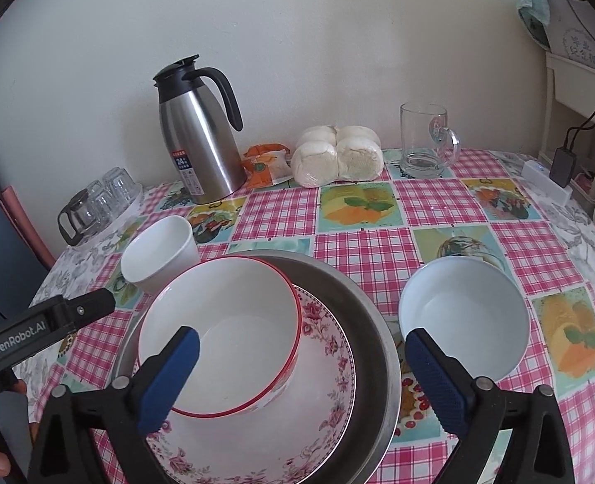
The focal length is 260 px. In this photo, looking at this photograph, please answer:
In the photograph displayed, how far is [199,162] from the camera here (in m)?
0.411

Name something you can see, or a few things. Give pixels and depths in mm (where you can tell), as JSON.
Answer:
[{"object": "white shelf", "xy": [577, 87]}, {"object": "steel basin", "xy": [374, 336], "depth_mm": 155}, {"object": "glass mug", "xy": [428, 141]}, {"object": "red-rimmed bowl", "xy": [221, 336], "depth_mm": 195}, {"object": "floral plate", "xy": [316, 419], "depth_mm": 140}, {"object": "round white bowl", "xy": [463, 323], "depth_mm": 175}]

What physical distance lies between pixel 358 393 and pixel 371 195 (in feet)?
0.970

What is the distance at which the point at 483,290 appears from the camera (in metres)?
0.176

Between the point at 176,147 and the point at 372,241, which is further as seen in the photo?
the point at 176,147

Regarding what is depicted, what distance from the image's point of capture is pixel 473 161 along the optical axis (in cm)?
39.6

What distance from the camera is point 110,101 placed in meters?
0.475

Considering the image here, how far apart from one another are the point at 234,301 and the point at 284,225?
0.180 meters

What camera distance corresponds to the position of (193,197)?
47.2cm

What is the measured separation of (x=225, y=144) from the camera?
1.407 feet

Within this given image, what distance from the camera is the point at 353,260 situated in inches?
11.23

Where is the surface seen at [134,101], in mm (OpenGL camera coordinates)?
(-417, 366, -482)

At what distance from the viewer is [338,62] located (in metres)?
0.412

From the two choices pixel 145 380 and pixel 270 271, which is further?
pixel 270 271

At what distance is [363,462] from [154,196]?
648mm

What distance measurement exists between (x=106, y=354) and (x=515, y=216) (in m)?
0.611

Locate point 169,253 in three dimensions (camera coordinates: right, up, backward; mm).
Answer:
(-193, -15, -350)

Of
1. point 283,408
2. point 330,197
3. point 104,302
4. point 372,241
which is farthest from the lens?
point 330,197
